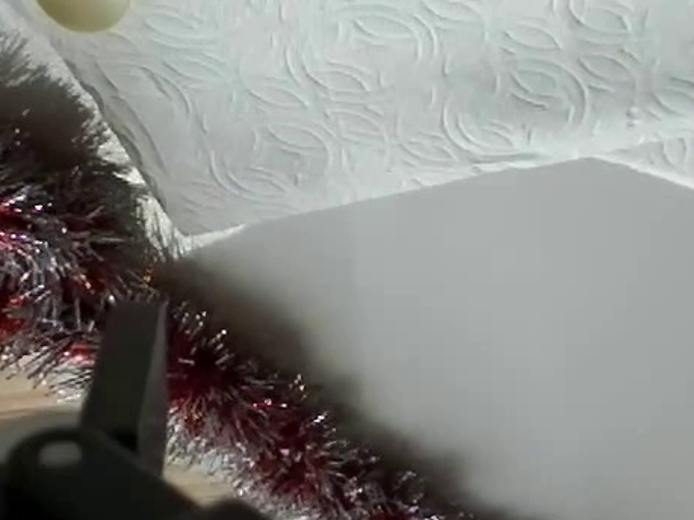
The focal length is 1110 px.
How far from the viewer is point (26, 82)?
439mm

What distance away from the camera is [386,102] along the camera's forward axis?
45.8cm

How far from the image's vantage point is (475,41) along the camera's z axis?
435 millimetres

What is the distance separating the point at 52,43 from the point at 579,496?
1.780 ft

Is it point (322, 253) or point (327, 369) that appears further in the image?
point (327, 369)

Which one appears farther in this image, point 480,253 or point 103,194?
point 480,253

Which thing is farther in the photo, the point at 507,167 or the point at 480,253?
the point at 480,253

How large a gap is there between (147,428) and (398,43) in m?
0.321

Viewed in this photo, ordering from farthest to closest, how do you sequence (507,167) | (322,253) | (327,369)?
1. (327,369)
2. (322,253)
3. (507,167)

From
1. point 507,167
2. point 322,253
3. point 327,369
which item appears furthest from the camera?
point 327,369

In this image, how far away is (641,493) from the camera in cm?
81.0

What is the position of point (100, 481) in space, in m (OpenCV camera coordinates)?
(-0.025, 0.022, 0.110)

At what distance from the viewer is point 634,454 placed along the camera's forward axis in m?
0.756

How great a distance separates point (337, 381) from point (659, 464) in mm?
250

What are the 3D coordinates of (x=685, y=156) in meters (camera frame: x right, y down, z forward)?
(0.147, -0.046, 0.498)

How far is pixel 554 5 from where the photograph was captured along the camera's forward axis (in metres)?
0.420

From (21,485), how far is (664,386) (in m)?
0.605

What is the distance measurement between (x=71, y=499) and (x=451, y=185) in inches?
16.24

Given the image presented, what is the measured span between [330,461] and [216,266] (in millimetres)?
191

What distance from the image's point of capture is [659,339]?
24.67 inches

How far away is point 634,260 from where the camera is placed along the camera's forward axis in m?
0.561

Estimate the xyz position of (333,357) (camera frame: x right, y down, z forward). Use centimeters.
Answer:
(-0.9, 5.5, 63.6)

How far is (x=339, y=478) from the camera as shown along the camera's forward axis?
702 millimetres
